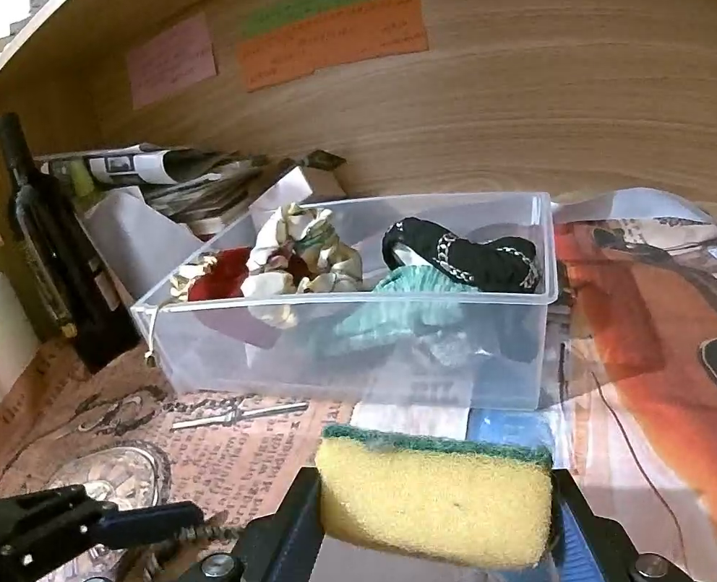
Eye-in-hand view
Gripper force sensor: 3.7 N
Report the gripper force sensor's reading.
3.7 N

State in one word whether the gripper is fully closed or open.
Open

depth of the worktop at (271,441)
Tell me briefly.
That's 24.4 cm.

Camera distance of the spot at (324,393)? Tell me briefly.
Maybe 26.0 cm.

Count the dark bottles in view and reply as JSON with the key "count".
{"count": 1}

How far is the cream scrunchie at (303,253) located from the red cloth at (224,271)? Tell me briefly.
Around 5.6 cm.

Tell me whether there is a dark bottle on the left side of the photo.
Yes, there is.

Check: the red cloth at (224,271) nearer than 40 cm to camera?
Yes

